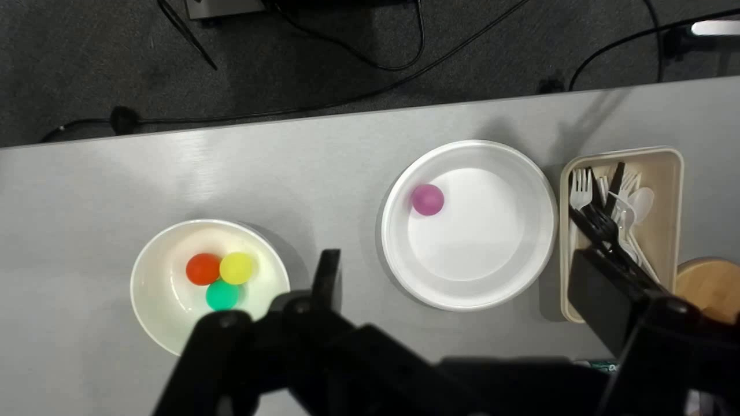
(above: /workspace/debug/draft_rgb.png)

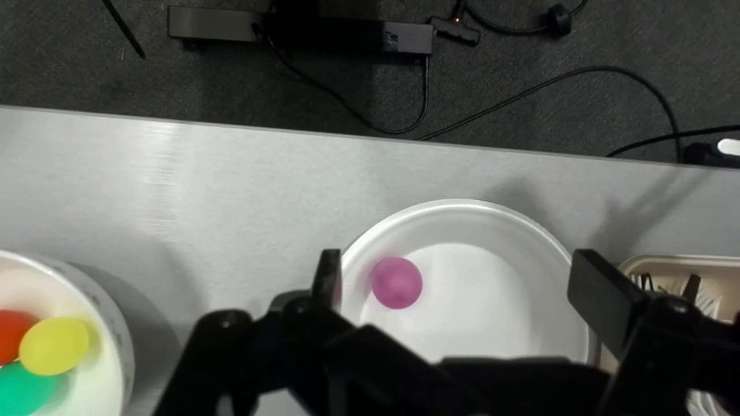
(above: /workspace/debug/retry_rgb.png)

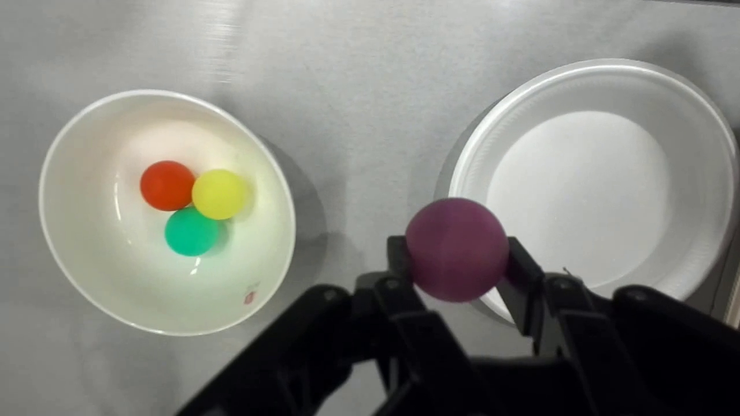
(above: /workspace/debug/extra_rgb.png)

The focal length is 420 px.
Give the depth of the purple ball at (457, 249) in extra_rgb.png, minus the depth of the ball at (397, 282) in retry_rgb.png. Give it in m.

-0.167 meters

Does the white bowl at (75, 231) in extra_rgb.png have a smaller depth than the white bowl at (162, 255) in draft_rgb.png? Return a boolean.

true

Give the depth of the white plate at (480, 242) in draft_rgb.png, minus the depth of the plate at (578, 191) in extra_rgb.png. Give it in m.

0.212 meters

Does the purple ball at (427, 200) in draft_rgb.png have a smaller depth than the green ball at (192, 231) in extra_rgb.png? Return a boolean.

false

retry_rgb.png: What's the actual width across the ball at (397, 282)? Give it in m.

around 0.041 meters

